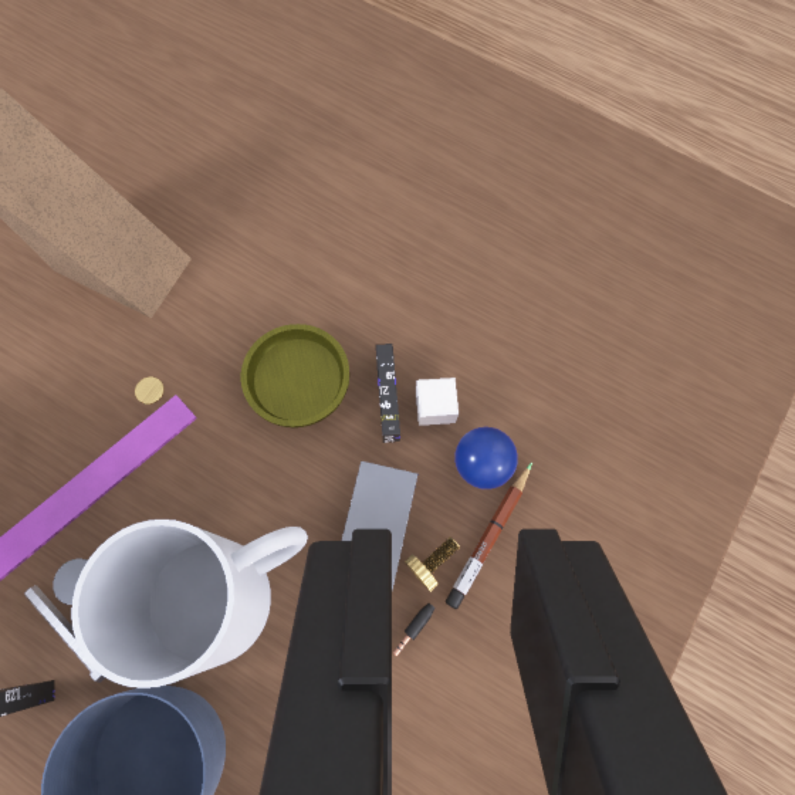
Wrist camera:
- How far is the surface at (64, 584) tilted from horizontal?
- roughly 0 degrees
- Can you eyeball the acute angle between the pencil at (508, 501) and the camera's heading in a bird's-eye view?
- roughly 30 degrees
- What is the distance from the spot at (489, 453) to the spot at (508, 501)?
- roughly 0.043 metres
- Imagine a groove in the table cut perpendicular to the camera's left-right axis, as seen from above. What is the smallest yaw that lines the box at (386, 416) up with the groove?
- roughly 7 degrees
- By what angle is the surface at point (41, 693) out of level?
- roughly 90 degrees
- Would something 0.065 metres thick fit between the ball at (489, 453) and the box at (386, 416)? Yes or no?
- no
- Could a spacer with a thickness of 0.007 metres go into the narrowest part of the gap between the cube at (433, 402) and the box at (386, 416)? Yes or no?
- yes
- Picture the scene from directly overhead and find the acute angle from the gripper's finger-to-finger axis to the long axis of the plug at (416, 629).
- roughly 51 degrees
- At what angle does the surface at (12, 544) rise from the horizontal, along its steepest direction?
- roughly 0 degrees
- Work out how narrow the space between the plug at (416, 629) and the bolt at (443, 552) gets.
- roughly 0.007 metres
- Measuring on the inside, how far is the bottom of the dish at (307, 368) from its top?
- roughly 0.011 metres
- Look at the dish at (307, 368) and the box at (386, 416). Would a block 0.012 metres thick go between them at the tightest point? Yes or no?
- yes
